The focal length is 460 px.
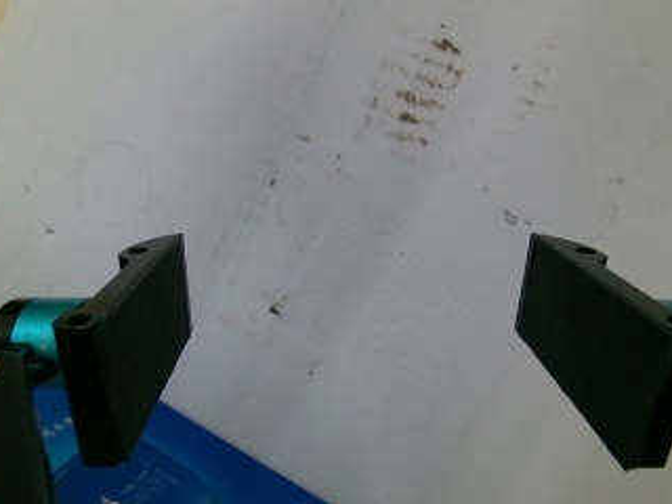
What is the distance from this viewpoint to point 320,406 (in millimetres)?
273

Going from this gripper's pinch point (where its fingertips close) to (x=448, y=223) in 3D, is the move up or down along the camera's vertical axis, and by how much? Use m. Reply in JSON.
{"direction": "up", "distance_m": 0.024}

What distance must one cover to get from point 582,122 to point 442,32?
93 millimetres

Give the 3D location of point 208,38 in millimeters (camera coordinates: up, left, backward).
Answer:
(130, 77, -273)

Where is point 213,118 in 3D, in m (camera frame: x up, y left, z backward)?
(0.081, 0.075, -0.274)

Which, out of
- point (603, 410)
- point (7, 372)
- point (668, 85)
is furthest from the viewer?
point (668, 85)

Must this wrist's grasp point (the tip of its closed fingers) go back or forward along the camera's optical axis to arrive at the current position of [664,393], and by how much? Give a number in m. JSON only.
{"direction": "back", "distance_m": 0.043}

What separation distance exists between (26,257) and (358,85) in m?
0.239

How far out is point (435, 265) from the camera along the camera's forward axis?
10.44 inches

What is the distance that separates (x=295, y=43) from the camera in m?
0.268

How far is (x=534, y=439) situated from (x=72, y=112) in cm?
34.3

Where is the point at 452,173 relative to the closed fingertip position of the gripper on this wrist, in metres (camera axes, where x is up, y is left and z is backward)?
(0.052, -0.062, -0.149)

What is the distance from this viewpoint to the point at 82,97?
0.921 ft

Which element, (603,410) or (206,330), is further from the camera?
(206,330)

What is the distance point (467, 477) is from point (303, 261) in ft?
0.519

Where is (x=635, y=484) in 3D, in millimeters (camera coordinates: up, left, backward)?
(-130, -167, -261)

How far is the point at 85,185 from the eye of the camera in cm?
28.2

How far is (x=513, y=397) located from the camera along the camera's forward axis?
0.867ft

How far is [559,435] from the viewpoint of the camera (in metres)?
0.263

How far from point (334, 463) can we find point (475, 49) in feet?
0.835

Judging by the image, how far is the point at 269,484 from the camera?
26.8cm

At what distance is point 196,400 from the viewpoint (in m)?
0.280

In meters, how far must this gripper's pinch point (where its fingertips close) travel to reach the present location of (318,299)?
0.160

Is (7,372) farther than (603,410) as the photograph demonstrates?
No

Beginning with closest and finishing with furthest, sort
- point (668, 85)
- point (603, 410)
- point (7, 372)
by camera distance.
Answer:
point (7, 372), point (603, 410), point (668, 85)

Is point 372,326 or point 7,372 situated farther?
point 372,326

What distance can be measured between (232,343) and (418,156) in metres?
0.157
